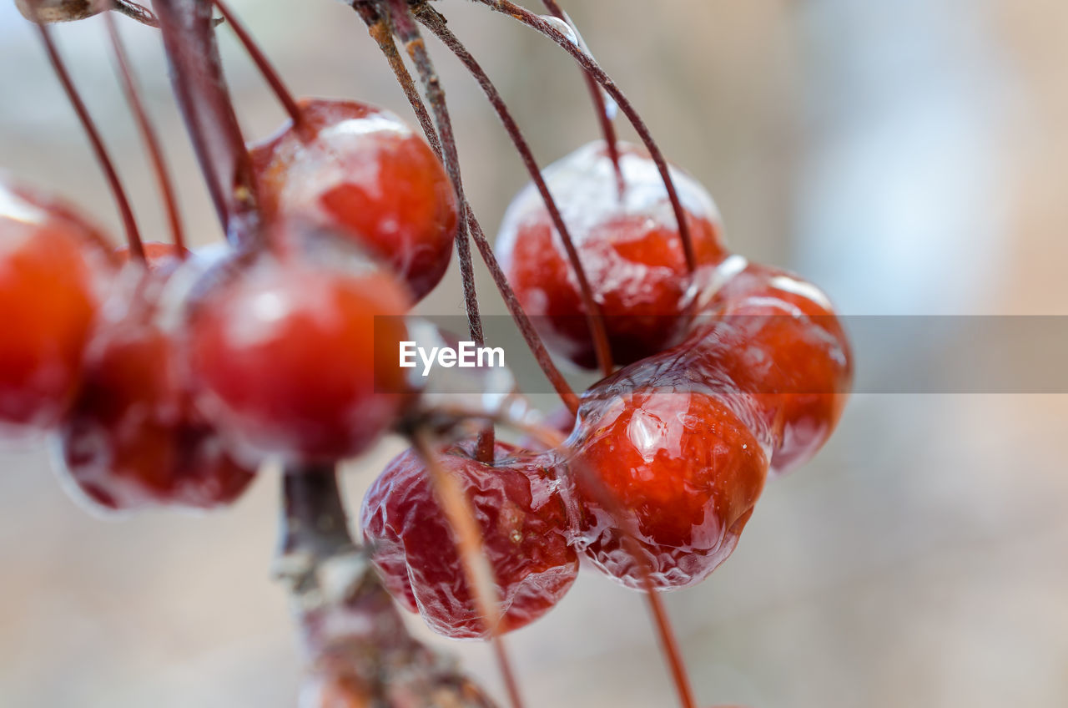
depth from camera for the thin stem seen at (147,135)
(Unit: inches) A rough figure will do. 2 in
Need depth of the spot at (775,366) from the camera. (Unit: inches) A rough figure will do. 3 in
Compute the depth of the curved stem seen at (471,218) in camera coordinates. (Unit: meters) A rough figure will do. 0.06 m
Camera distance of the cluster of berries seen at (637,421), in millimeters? 62 mm
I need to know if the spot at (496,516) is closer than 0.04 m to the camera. No
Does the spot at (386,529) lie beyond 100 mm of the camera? No
